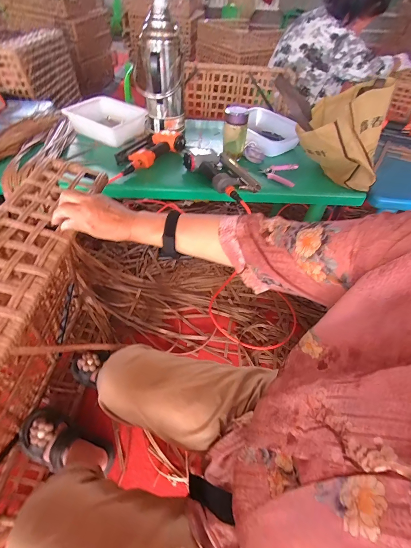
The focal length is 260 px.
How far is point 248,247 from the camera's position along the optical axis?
38.1cm

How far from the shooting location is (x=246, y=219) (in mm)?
393

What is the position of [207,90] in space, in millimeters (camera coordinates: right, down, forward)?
(10, -911, 1307)

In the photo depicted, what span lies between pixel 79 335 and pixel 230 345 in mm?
569

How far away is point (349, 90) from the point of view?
2.586 ft

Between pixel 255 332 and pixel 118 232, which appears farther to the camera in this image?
pixel 255 332

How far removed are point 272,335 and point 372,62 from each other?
1.905m

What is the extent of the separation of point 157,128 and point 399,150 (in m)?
1.036

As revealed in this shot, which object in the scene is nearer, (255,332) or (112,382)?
(112,382)

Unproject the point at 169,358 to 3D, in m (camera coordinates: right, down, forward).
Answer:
(-0.065, 0.153, 0.474)

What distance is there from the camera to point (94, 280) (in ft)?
3.464

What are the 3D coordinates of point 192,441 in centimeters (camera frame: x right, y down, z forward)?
(-2.2, 27.2, 42.8)

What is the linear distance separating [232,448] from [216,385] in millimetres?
93

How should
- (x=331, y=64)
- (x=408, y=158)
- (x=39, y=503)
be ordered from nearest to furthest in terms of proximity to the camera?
(x=39, y=503)
(x=408, y=158)
(x=331, y=64)

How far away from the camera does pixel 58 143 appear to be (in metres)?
0.912

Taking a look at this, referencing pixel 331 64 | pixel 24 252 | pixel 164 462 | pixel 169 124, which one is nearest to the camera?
pixel 24 252

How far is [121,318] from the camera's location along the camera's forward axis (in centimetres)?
99.7

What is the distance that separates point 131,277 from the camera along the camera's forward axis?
43.78 inches

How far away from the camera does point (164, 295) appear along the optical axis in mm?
1094

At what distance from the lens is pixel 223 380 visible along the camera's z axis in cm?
45.1

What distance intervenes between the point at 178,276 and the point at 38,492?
33.55 inches

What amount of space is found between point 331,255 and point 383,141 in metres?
1.285

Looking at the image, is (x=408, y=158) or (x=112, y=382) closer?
(x=112, y=382)
